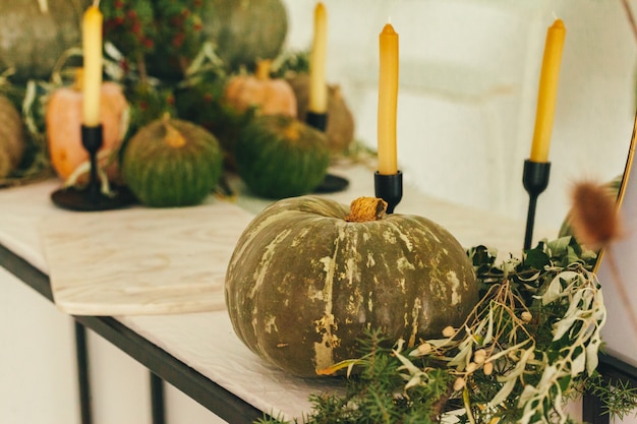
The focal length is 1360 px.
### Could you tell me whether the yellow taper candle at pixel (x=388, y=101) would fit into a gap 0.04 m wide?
yep

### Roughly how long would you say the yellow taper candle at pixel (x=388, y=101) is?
0.17 m

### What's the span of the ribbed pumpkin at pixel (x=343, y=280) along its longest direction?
0.25 m

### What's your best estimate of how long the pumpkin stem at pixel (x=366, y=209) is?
0.04 m

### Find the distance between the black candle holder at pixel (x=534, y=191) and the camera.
1.62 m

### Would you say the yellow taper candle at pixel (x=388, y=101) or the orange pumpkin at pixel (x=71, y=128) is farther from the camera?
the orange pumpkin

